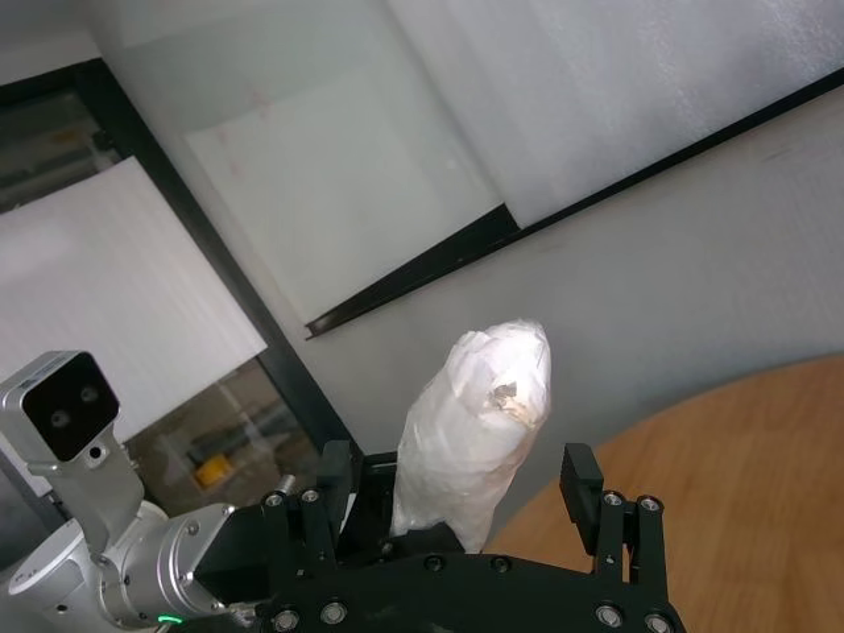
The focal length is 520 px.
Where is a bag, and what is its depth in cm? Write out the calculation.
Position in the image: (475, 437)
Edge pixels: (415, 404), (526, 459)
Apparent size = √((526 - 415)² + (459 - 404)²) = 124 px
Actual size ≈ 4.4 cm
Depth = focal length · actual size / apparent size = 520 · 4.4 / 124 = 18.5 cm
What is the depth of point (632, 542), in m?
0.135
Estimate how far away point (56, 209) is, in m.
1.922
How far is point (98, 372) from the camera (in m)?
0.259
